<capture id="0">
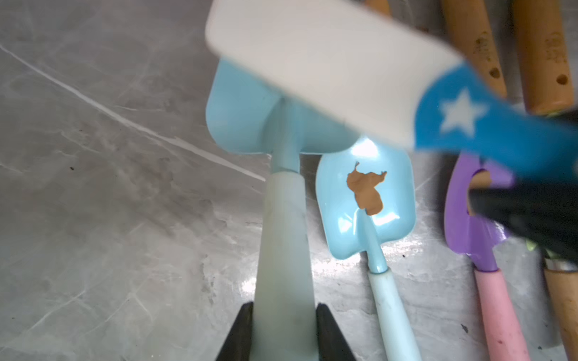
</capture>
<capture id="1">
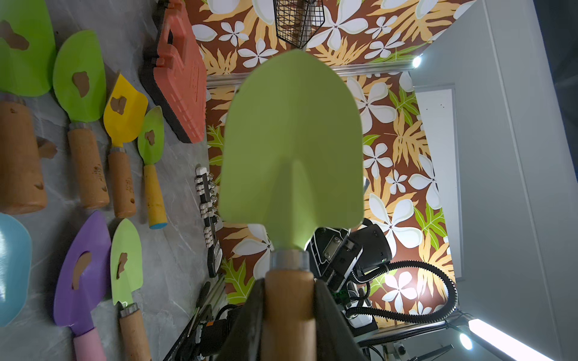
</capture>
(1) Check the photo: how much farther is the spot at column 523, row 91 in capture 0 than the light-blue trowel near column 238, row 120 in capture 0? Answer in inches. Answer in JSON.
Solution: {"result_in": 2.5}
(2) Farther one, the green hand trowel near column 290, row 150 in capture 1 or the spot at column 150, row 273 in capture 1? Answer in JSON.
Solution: {"result": "spot at column 150, row 273 in capture 1"}
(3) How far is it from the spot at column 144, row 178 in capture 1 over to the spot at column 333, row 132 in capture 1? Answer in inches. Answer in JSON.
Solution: {"result_in": 14.0}
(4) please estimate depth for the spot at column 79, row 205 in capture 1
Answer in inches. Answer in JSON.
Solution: {"result_in": 8.7}
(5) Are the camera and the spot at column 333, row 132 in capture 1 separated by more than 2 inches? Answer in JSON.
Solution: {"result": true}
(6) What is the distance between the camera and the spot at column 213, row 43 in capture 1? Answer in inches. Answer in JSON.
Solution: {"result_in": 26.8}
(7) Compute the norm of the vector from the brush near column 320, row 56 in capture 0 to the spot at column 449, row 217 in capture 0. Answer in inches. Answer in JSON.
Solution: {"result_in": 6.3}
